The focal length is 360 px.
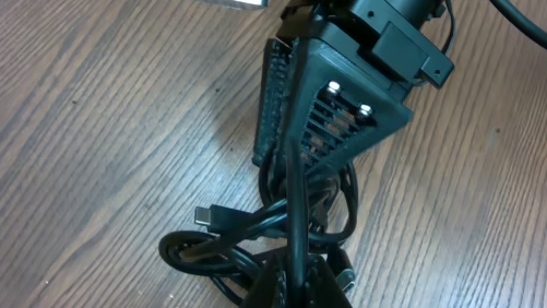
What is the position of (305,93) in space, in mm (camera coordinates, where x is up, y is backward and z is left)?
(28, -161, -15)

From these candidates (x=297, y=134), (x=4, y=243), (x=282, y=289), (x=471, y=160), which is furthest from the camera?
(x=471, y=160)

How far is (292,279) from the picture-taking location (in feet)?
0.265

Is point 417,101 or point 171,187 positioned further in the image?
point 417,101

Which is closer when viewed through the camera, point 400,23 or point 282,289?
point 282,289

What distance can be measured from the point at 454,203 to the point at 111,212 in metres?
0.284

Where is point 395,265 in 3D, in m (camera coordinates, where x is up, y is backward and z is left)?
(-0.092, -0.285, -0.100)

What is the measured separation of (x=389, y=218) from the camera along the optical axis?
0.969 feet

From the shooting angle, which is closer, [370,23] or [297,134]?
[370,23]

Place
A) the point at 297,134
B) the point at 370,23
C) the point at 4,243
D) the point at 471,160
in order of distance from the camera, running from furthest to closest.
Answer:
the point at 471,160 → the point at 4,243 → the point at 297,134 → the point at 370,23

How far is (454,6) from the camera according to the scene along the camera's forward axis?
1.189 feet

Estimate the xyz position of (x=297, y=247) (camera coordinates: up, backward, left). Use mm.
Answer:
(-22, -86, -6)

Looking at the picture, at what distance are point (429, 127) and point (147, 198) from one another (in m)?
0.253

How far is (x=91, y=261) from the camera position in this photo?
0.274m

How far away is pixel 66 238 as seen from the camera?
0.909 feet

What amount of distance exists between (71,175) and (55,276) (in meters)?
0.075

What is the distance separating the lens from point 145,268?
27.5 centimetres

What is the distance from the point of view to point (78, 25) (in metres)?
0.325

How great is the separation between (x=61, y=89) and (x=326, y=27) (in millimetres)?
254

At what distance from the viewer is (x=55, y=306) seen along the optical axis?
0.868ft

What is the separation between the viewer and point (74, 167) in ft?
0.956

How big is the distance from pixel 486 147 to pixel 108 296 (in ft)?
1.120
